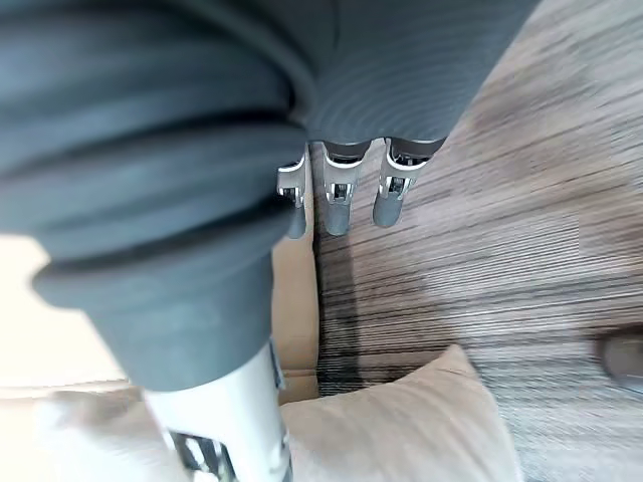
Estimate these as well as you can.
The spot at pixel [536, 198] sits 34 cm from the camera.
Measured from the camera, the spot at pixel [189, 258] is 5 cm away.
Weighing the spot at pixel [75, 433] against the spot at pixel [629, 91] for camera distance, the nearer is the spot at pixel [75, 433].
